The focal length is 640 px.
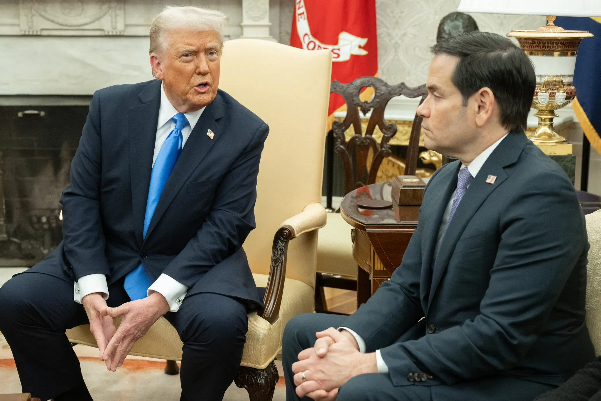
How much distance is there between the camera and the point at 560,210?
128 cm

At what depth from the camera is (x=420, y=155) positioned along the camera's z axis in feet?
11.1

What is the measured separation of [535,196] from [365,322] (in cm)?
52

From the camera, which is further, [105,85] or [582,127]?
[105,85]

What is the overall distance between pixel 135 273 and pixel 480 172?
1.11m

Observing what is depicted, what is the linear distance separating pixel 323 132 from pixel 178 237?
0.68m

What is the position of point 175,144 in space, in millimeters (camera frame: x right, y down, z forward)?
(-394, -177, 2025)

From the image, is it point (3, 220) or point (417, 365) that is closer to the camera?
point (417, 365)

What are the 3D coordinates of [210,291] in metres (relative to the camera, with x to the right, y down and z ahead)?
(-0.26, 0.26, 1.86)

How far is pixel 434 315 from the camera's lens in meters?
1.50

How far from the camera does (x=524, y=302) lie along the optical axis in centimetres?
129

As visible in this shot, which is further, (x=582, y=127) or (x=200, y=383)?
(x=582, y=127)

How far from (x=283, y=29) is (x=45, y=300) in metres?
2.83

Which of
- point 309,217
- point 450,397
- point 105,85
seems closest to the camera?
point 450,397

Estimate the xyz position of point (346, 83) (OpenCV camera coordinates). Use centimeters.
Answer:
(22, -56, 311)

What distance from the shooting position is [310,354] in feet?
4.89

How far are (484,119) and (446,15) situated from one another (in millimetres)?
2585

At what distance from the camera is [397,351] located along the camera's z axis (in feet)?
4.60

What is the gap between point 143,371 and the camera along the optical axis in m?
2.58

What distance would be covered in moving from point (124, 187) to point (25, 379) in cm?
63

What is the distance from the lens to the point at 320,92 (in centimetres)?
235

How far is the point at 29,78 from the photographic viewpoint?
4.09m

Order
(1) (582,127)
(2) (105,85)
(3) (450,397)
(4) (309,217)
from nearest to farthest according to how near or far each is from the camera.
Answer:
1. (3) (450,397)
2. (4) (309,217)
3. (1) (582,127)
4. (2) (105,85)
